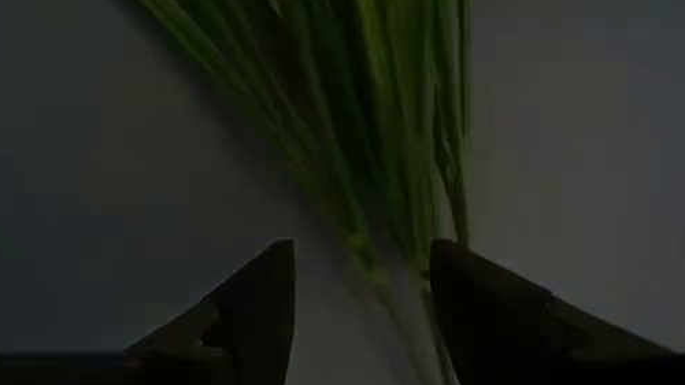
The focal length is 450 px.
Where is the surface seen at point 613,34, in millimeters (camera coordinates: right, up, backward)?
(107, 62, -177)

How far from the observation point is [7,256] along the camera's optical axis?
0.095 metres

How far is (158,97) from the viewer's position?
104mm

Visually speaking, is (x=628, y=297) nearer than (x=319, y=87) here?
No

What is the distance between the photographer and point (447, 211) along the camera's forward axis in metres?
0.144

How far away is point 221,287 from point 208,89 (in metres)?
0.055

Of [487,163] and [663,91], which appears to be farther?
[663,91]

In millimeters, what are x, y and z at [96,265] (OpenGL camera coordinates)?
(-59, -17, -103)

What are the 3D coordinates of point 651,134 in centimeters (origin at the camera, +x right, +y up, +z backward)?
(13.5, 2.5, -19.8)

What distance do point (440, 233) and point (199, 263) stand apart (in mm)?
75

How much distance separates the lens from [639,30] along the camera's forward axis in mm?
184

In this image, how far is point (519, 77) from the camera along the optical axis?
15.6 centimetres

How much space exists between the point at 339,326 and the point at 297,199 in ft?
0.141

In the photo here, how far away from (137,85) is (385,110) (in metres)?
0.063

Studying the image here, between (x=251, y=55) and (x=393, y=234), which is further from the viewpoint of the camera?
(x=393, y=234)

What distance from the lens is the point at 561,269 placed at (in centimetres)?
18.2

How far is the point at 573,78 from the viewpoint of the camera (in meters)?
0.170

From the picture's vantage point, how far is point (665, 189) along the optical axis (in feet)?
0.687

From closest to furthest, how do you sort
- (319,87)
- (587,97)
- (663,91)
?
(319,87), (587,97), (663,91)

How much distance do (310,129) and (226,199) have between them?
29 millimetres

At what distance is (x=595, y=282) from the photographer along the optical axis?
19.4 cm

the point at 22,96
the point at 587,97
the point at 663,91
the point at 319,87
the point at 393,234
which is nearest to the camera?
the point at 22,96

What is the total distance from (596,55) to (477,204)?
0.263ft
